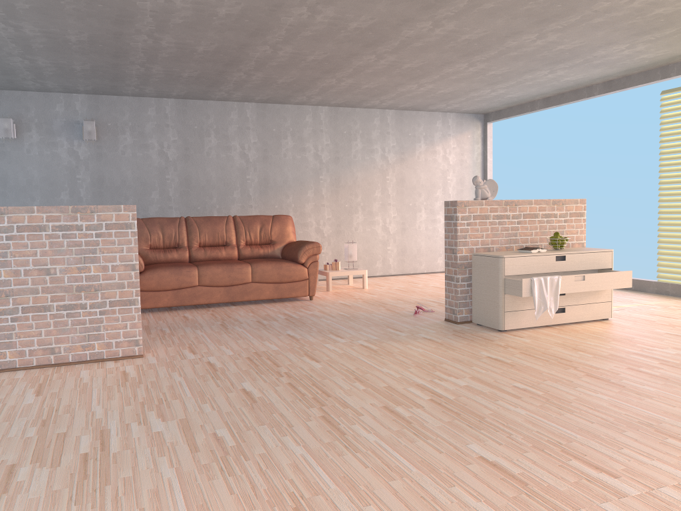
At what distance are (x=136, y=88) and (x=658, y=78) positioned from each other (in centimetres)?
588

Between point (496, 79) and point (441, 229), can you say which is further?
point (441, 229)

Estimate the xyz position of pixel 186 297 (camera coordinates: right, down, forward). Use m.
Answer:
(-1.58, 0.43, 6.06)

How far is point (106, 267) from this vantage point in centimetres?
398

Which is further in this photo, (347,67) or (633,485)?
(347,67)

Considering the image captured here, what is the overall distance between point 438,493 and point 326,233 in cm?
653

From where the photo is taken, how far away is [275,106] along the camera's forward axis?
26.5 ft

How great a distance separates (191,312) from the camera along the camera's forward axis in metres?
5.95

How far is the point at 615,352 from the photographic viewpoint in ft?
13.0

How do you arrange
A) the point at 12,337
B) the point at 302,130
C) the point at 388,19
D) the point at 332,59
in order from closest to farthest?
the point at 12,337
the point at 388,19
the point at 332,59
the point at 302,130

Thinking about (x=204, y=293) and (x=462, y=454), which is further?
(x=204, y=293)

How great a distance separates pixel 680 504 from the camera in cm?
194

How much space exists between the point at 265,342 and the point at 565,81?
4.93 metres

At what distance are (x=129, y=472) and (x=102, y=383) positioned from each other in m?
1.35

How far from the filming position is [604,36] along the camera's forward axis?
517 cm

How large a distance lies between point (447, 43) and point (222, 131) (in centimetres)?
358

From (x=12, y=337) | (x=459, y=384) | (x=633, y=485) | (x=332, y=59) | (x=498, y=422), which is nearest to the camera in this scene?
(x=633, y=485)

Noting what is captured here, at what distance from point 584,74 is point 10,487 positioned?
6.63 m

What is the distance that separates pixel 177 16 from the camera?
443cm

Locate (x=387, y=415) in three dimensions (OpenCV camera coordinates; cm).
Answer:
(23, 77, 284)

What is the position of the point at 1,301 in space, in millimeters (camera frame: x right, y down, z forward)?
(-2159, 295, 3758)

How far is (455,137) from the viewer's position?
30.0ft

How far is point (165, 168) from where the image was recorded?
7.57m
